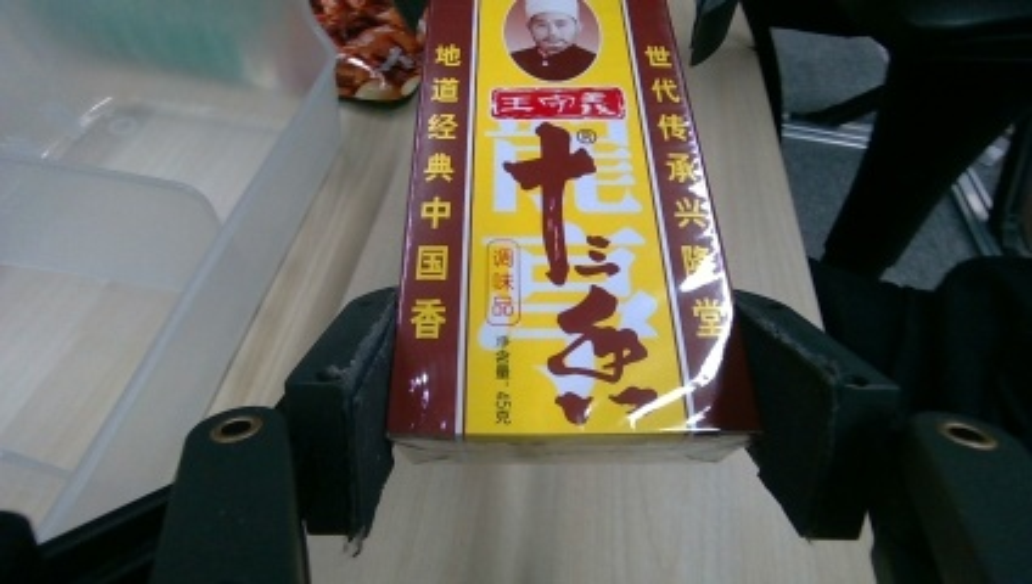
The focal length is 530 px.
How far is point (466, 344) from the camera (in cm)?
8.2
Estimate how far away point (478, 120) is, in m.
0.098
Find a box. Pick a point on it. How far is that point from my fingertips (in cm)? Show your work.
Where the fingertips would meet: at (561, 327), depth ≈ 11.4 cm
Box: at (568, 354), depth ≈ 8.1 cm
Ahead = object depth - fingertip depth = 8.1 - 11.4 = -3.3 cm
Right of the fingertips ≈ -0.2 cm
Down from the fingertips ≈ 0.2 cm
Straight-line distance = √(ahead² + right² + down²) = √((-3.3)² + (-0.2)² + 0.2²) = 3.3 cm
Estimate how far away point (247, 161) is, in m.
0.252
